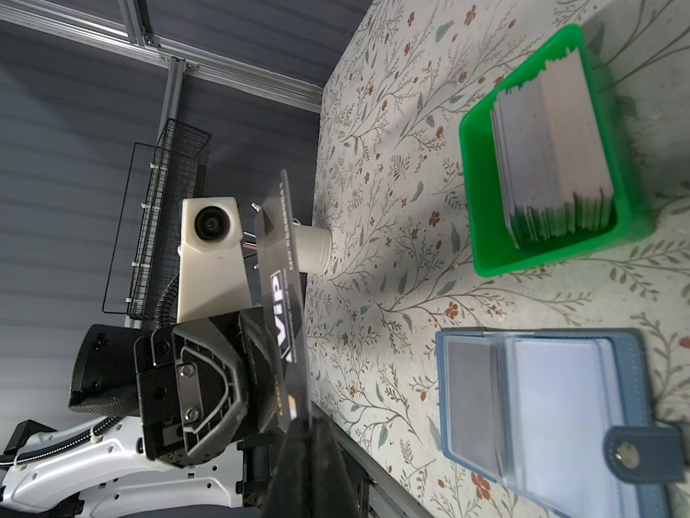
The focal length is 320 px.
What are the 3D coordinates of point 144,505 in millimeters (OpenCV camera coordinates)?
(-251, 287, 380)

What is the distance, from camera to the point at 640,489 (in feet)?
0.59

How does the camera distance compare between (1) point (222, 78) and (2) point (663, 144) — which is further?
(1) point (222, 78)

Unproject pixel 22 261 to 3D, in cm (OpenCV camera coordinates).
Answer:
(-66.5, 0.5, 59.4)

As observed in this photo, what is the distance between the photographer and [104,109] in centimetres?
67.8

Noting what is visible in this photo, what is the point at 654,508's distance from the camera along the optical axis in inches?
6.86

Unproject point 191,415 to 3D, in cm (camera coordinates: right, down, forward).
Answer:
(-8.3, 7.8, 16.5)

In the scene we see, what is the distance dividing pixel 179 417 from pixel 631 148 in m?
0.30

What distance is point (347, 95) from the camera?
664 millimetres

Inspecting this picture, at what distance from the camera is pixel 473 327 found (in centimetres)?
29.7

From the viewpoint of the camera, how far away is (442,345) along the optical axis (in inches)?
12.47

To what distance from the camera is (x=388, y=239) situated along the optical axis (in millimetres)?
447

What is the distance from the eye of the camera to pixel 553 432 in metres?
0.22

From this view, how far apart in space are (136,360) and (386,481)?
32.8cm

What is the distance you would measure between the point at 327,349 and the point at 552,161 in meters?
0.48

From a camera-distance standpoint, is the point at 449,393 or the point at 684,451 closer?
the point at 684,451

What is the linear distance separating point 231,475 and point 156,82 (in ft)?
2.63

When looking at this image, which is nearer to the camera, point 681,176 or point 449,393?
point 681,176

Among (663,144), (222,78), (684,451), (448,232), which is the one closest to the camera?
(684,451)

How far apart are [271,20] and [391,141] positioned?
0.44 meters

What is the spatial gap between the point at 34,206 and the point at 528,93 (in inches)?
34.13

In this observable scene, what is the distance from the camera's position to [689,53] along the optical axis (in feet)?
0.62

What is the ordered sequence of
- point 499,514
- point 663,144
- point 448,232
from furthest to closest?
point 448,232, point 499,514, point 663,144
